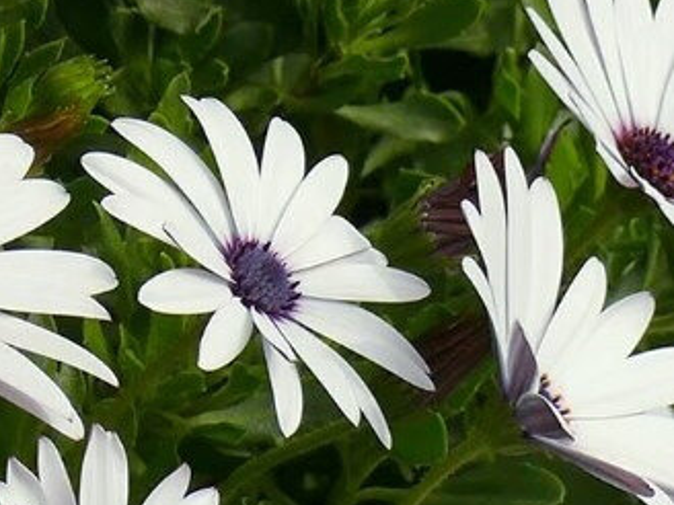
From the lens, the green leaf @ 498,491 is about 18.8 inches away.
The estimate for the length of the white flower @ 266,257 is 2.3 inches.
